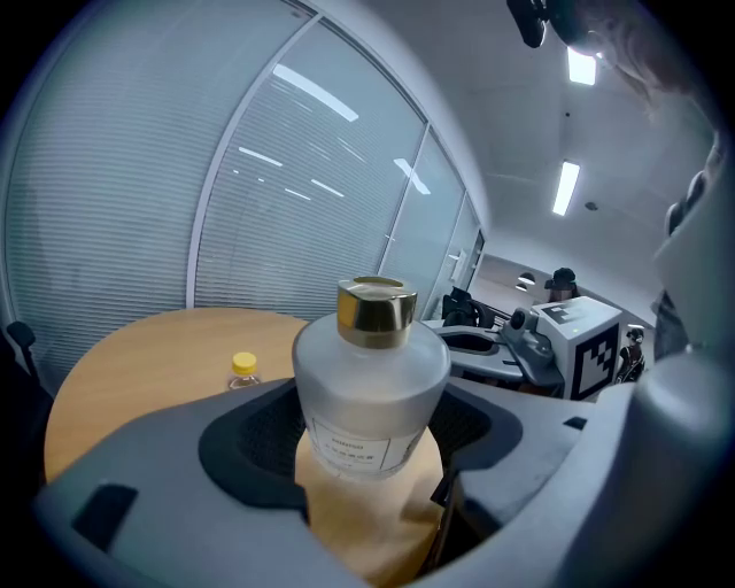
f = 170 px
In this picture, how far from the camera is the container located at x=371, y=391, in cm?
4.8 cm from the camera.
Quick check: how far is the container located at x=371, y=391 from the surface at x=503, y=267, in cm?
About 457.2 cm, straight-line.
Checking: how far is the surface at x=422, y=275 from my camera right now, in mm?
About 1758 mm from the camera.
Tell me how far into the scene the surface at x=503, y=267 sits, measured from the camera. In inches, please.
Roughly 131.5 in.
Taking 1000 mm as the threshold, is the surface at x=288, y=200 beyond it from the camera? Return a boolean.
False
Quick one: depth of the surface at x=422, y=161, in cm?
Depth: 115.5 cm.
